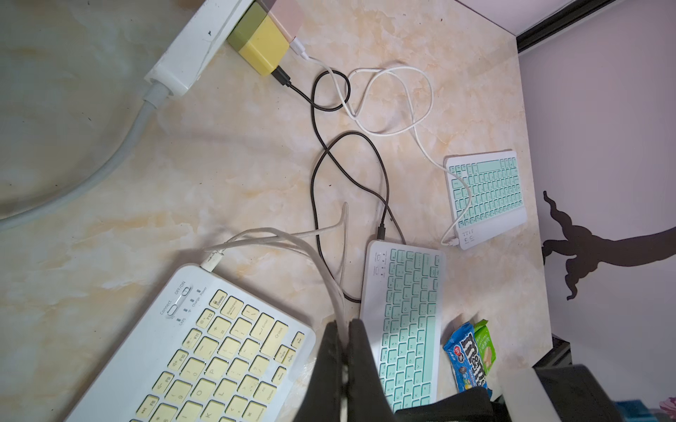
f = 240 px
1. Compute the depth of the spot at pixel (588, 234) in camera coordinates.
0.549m
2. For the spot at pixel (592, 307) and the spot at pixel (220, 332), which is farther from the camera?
the spot at pixel (592, 307)
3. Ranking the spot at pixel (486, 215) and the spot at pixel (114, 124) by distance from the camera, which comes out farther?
the spot at pixel (486, 215)
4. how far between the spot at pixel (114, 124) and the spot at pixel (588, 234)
0.852m
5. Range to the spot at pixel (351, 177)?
0.305m
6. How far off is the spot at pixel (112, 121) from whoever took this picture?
0.191m
